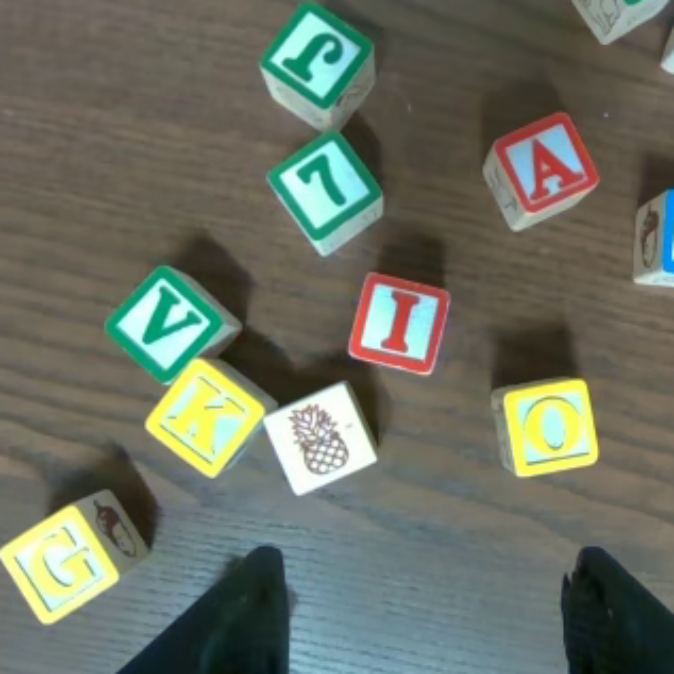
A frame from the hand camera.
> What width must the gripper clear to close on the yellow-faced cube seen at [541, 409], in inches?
1.3in, roughly.
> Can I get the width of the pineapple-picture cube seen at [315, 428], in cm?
Roughly 3.0cm.
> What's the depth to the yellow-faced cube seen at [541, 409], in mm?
238mm, roughly.
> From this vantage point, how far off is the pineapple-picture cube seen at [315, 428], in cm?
It's about 23.4cm away.
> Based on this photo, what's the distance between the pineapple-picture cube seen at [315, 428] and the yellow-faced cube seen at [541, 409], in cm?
I'd say 7.7cm.
